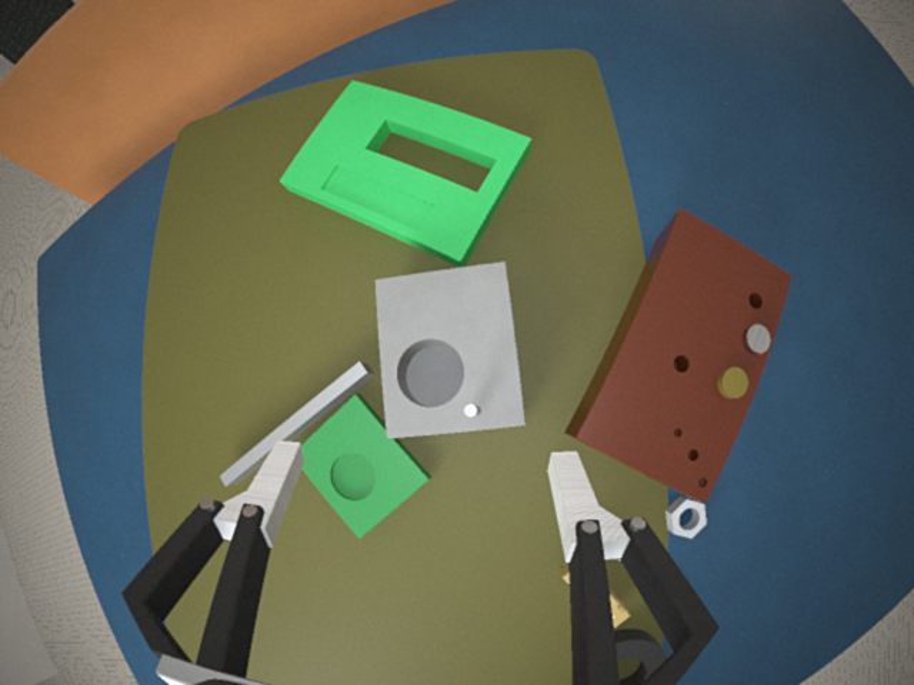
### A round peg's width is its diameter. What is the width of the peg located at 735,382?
About 1.8 centimetres.

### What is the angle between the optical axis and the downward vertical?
About 11°.

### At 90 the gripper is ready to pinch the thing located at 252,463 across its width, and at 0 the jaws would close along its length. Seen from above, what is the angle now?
About 39°.

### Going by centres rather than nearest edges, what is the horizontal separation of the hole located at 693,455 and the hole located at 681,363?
About 5.5 centimetres.

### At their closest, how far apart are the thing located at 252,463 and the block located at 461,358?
About 1.8 centimetres.

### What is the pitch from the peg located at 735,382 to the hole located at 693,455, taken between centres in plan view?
About 4.9 centimetres.

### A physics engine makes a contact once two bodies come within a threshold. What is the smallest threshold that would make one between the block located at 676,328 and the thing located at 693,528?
About 0.7 centimetres.

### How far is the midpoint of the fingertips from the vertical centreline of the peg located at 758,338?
About 19.2 centimetres.

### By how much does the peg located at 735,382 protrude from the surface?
About 0.7 centimetres.

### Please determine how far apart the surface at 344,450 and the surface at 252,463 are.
About 7.5 centimetres.

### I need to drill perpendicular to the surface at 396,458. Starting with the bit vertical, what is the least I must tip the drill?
About 1°.

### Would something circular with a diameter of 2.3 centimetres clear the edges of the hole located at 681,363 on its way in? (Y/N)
N.

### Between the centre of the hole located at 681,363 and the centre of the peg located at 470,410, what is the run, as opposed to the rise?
About 12.5 centimetres.

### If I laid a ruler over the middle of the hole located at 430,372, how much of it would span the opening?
About 4.2 centimetres.

